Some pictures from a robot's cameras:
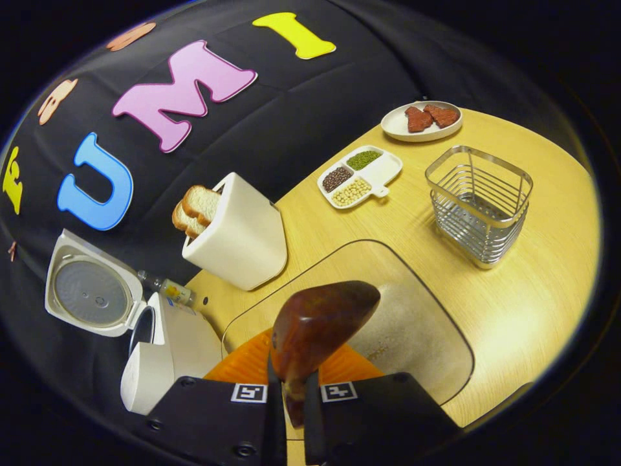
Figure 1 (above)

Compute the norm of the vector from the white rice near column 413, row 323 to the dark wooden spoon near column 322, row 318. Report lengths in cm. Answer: roughly 18.4 centimeters
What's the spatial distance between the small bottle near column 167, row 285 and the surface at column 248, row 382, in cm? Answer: roughly 51.9 centimeters
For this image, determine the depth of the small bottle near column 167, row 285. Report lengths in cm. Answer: roughly 43.7 centimeters
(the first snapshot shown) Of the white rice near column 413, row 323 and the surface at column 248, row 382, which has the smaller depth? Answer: the surface at column 248, row 382
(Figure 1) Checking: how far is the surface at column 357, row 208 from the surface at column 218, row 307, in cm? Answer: roughly 38.6 centimeters
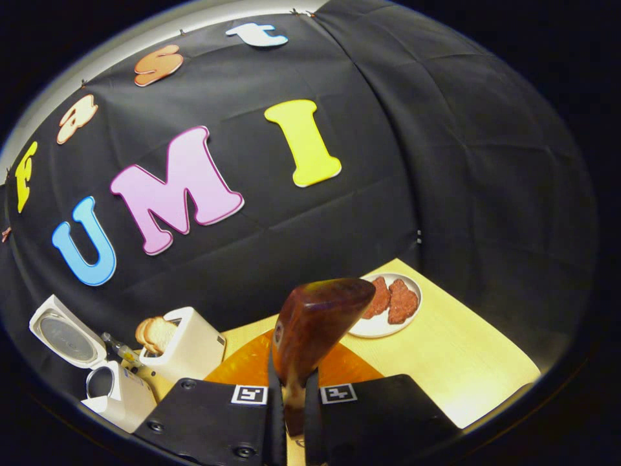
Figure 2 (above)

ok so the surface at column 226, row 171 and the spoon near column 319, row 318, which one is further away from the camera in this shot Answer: the surface at column 226, row 171
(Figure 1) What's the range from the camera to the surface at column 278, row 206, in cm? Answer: roughly 52.8 centimeters
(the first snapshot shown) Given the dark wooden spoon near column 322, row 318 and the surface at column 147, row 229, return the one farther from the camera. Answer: the surface at column 147, row 229
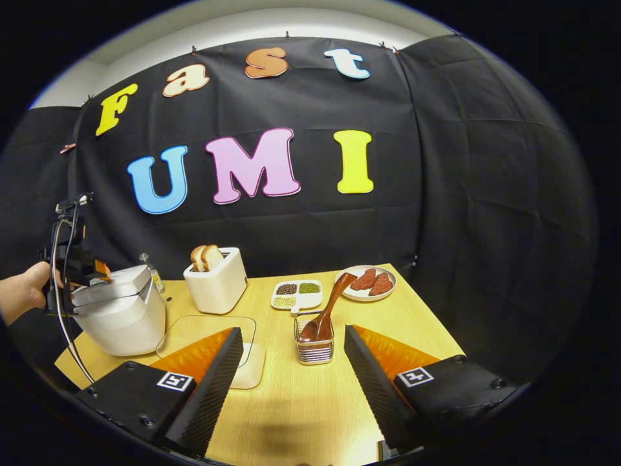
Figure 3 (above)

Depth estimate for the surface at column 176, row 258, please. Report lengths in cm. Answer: roughly 77.2 centimeters
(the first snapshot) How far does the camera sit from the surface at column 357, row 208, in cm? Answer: roughly 35.5 centimeters
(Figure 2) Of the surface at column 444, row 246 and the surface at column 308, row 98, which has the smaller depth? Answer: the surface at column 308, row 98
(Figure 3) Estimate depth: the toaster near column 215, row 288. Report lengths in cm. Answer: roughly 51.0 centimeters
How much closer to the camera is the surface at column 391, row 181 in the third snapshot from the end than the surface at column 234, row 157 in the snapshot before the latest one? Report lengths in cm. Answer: 15.9 centimeters
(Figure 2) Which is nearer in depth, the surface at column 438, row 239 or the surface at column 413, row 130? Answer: the surface at column 413, row 130
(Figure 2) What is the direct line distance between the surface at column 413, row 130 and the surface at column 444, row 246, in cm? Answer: roughly 50.0 centimeters
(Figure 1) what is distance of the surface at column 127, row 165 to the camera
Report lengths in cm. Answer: roughly 37.2 centimeters
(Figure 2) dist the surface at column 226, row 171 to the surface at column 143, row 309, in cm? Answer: roughly 60.2 centimeters
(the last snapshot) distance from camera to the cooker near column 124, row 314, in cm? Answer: roughly 27.2 centimeters
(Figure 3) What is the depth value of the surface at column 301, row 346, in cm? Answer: roughly 33.9 centimeters
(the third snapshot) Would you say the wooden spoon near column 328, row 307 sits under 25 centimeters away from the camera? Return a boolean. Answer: false
